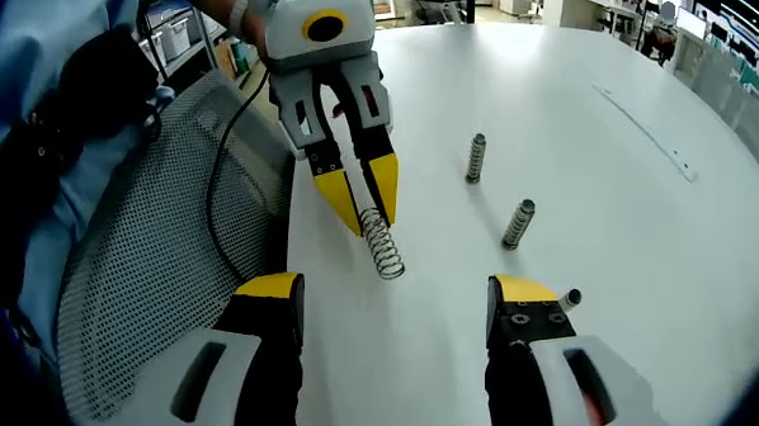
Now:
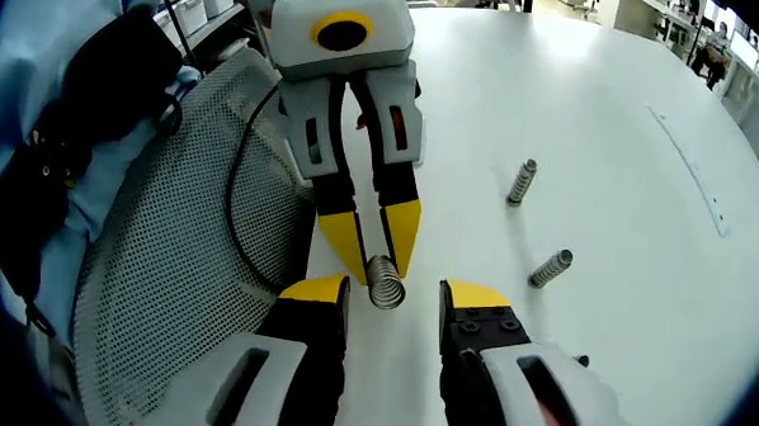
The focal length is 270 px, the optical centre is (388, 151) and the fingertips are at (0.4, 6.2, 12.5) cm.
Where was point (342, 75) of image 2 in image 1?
[322, 65]
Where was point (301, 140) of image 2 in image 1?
[292, 118]
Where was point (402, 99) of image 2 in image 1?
[371, 79]
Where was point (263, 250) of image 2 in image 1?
[241, 255]
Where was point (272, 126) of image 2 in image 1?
[242, 144]
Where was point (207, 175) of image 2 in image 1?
[186, 183]
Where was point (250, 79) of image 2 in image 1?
[221, 98]
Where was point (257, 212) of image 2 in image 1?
[234, 220]
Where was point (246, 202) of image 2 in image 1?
[225, 210]
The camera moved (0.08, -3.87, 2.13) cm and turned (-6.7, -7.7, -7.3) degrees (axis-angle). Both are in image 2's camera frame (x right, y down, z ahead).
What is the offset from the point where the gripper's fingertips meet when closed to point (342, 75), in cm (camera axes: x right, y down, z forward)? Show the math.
Same point in image 1: (322, 65)
Lens distortion: too large to triangulate
Depth by eye ≈ 15.6 cm
Right of the camera ≈ -2.8 cm
Down from the camera ≈ -4.6 cm
From the fingertips = (right, down, depth) - fingertips = (-2.8, -4.6, 15.6) - (0.4, 6.2, 12.5) = (-3.2, -10.8, 3.1) cm
Between the fingers? no
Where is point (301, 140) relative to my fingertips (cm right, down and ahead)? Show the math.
Same point in image 1: (292, 118)
Lens distortion: small
Corrected for the turn = (292, 118) rotated by (6.7, 7.7, 7.3) degrees = (336, 78)
Disparity in y = 78 - 140 = -62 px
Pixels from centre = 78 - 151 = -73 px
Depth = (focal length × move down - pixels from centre × move ahead) / disparity = (270 × (-3.87) - (-73) × 2.13) / (-62) = (-1044.9 - (-155.49)) / (-62) = -889.41 / (-62) = 14.3 cm
Right of the camera ≈ -4.8 cm
Down from the camera ≈ -0.6 cm
From the fingertips = (right, down, depth) - fingertips = (-4.8, -0.6, 14.3) - (0.4, 6.2, 12.5) = (-5.2, -6.8, 1.8) cm
Between the fingers? no
